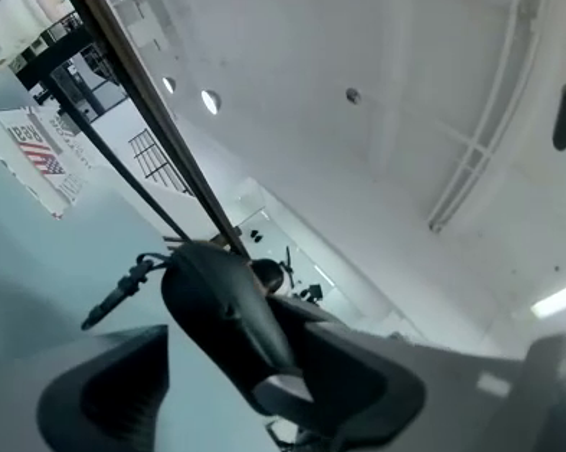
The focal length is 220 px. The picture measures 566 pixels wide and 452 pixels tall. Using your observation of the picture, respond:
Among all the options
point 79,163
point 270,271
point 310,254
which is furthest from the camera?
point 310,254

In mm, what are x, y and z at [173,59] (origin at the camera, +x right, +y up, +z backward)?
(-2796, 4624, -4503)

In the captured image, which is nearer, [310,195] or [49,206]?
[49,206]

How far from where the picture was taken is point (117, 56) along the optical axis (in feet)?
1.244

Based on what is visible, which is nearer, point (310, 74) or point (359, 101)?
point (359, 101)

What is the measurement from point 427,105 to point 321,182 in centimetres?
201.0

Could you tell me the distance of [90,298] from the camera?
198 mm

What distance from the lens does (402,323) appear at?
8.874 feet

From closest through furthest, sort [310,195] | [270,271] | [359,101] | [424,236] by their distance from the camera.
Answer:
[270,271] → [359,101] → [424,236] → [310,195]

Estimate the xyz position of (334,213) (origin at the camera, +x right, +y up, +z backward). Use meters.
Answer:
(0.835, 0.194, -3.523)

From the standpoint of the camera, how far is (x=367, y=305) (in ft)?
14.471

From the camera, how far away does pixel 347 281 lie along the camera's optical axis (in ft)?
15.125

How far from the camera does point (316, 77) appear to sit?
10.253ft

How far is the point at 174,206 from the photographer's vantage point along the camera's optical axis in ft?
8.270

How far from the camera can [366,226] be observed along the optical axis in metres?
3.342

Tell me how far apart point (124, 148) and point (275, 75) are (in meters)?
4.815

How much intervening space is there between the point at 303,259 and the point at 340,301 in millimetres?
1264

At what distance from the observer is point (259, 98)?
14.194ft

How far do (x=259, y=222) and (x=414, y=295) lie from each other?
3924 millimetres

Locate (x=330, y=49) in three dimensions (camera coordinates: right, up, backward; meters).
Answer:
(0.774, 2.454, -2.576)

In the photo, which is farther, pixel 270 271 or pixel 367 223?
pixel 367 223

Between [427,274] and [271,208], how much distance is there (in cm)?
364.8

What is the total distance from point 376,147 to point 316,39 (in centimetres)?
185.7
